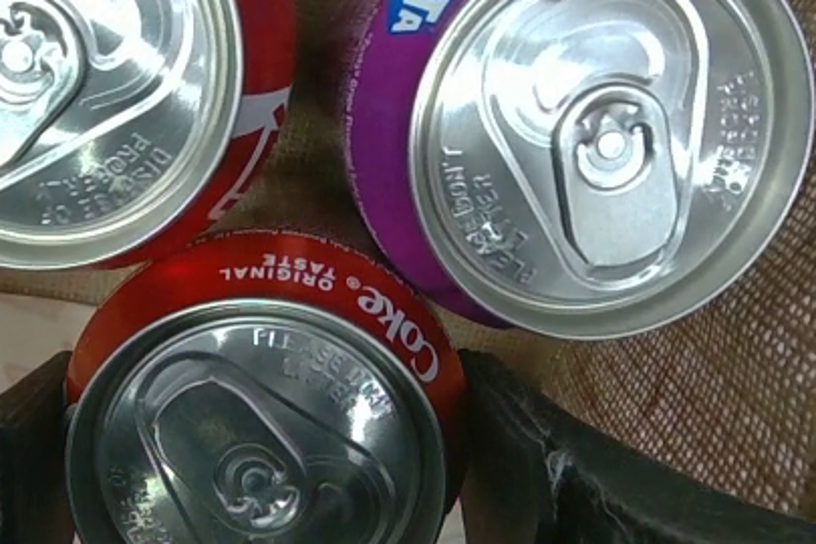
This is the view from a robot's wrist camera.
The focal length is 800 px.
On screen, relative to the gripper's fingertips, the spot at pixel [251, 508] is lower.
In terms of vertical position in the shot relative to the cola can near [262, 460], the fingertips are further up.
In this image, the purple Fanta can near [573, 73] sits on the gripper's right.
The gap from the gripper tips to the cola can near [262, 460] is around 45 mm.
